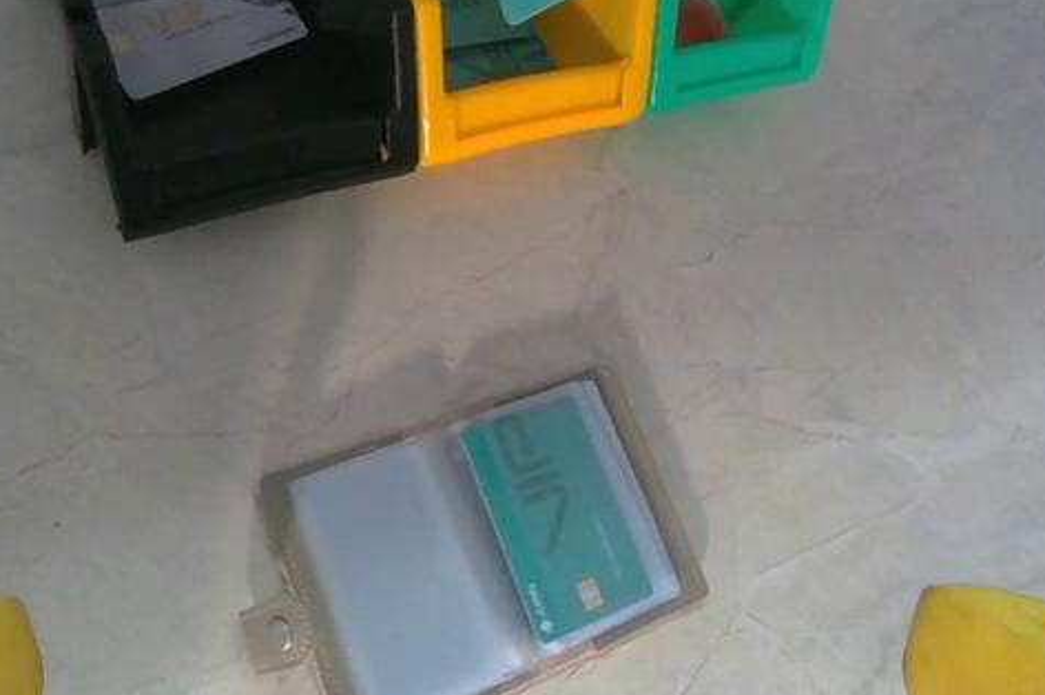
(1) Quick check: the grey card holder at 377,583 wider than 4.8cm? Return a boolean.
Solution: True
(2) Measure longest side of the grey card holder at 377,583.
Solution: 16.8cm
(3) Looking at this photo, what's the depth of the teal credit card at 565,516?
Solution: 34.3cm
(4) How far is the black tray at 244,140 from the grey card holder at 377,583?
Solution: 16.8cm
